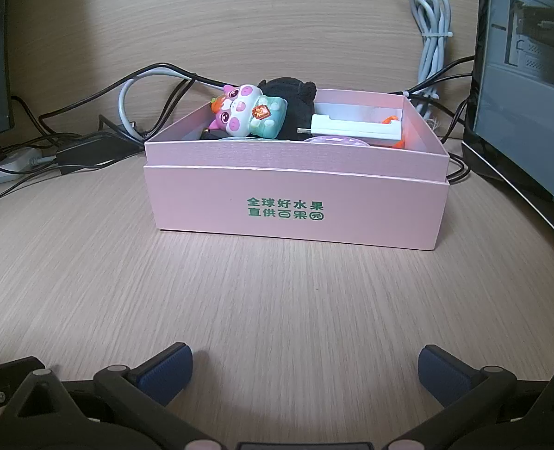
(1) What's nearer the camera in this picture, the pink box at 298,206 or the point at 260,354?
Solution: The point at 260,354 is closest.
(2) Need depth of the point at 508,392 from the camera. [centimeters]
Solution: The camera is 6.4 cm from the point at 508,392.
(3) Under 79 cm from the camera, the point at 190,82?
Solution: yes
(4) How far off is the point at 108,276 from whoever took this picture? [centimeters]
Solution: Close to 20.6 cm.
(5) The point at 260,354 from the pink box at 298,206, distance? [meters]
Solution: It's about 0.097 m.
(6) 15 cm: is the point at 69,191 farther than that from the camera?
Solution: yes
